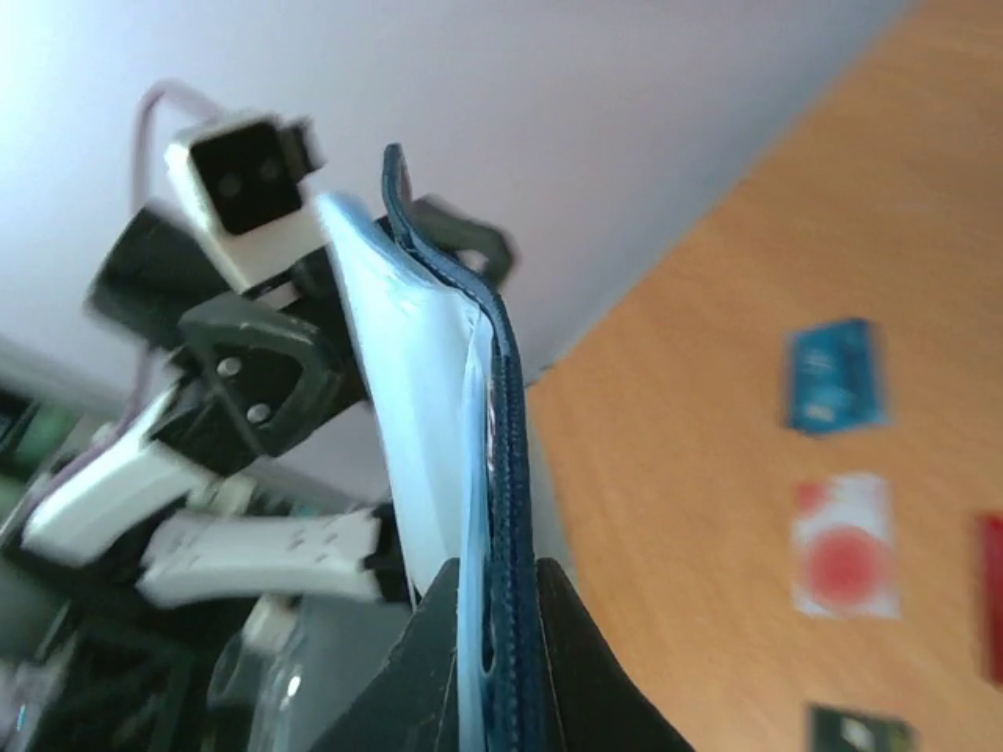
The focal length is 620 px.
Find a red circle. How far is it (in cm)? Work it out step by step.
Location: (843, 560)
Opposite edges: (804, 568), (887, 568)
Size in the image = 887 − 804 = 83 px
True size ≈ 4.6 cm
Distance from the camera = focal length × true size / size in the image = 620 × 4.6 / 83 = 34.4 cm
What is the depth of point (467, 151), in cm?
65.6
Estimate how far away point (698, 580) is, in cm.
43.8
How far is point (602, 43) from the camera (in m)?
0.61
